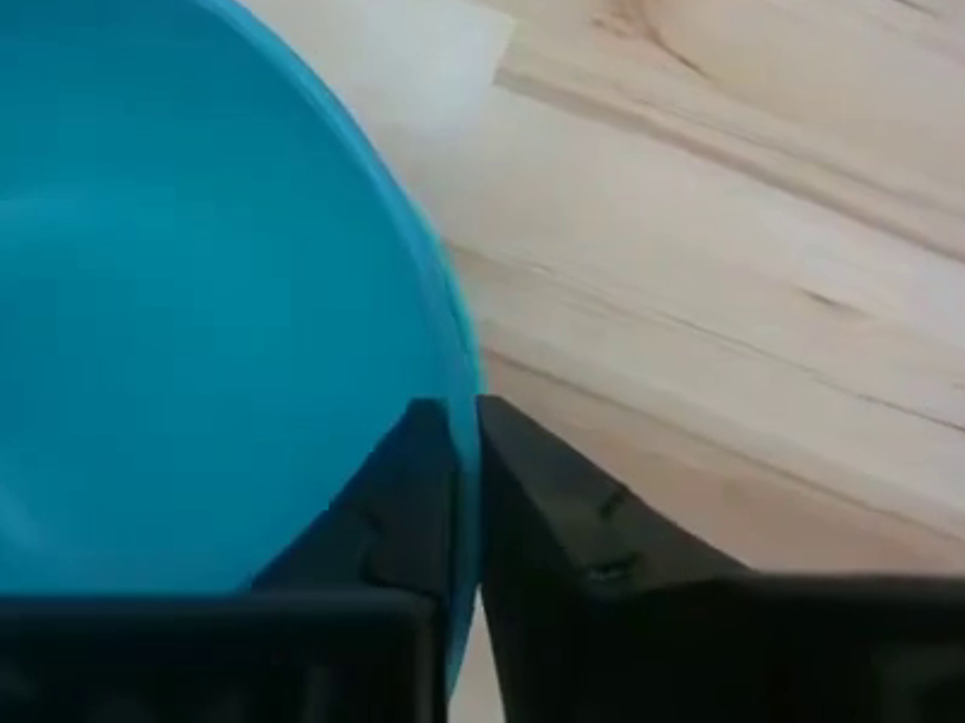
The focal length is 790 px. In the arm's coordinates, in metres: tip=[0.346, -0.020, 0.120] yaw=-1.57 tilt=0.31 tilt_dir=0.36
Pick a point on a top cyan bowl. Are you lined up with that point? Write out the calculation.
Top cyan bowl: at (25, 315)
Spot straight below the gripper: (455, 322)
Offset right in the image ≈ -0.088 m
Offset up in the image ≈ 0.009 m
Image right, in the arm's axes = (cos(yaw), sin(yaw)) = (cos(-1.57), sin(-1.57)) = (0.001, -1.000)
Image up, in the arm's axes = (-sin(yaw), cos(yaw)) = (1.000, 0.001)
Move = offset right × image right + offset up × image up = -0.088 × (0.001, -1.000) + 0.009 × (1.000, 0.001) = (0.009, 0.088) m
New position = tip + move = (0.346, -0.020) + (0.009, 0.088) = (0.355, 0.068) m
Distance to move = √(0.009² + 0.088²) = 0.088 m
Lined up (within 0.02 m)? 0.088 ≥ 0.02, so no
